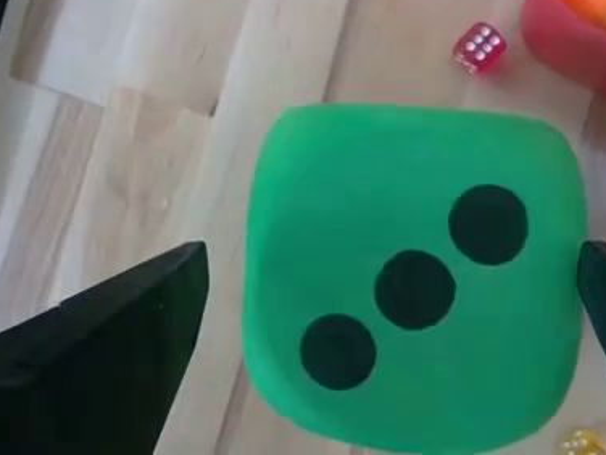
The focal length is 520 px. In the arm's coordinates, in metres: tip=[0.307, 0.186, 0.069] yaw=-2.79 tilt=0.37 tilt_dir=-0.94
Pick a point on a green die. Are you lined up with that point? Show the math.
Green die: at (418, 204)
Spot straight below the gripper: (397, 258)
Gap right in the image ~ 0.004 m
Gap up in the image ~ 0.012 m
Image right, in the arm's axes = (cos(yaw), sin(yaw)) = (cos(-2.79), sin(-2.79)) = (-0.939, -0.344)
Image up, in the arm's axes = (-sin(yaw), cos(yaw)) = (0.344, -0.939)
Move = gap right * image right + gap up * image up = 0.004 * (-0.939, -0.344) + 0.012 * (0.344, -0.939) = (0.000, -0.013) m
Target = tip + move = (0.307, 0.186) + (0.000, -0.013) = (0.307, 0.173) m
Length of the move = sqrt(0.000**2 + (-0.013)**2) = 0.013 m
Lined up (within 0.02 m)? 0.013 < 0.02, so yes
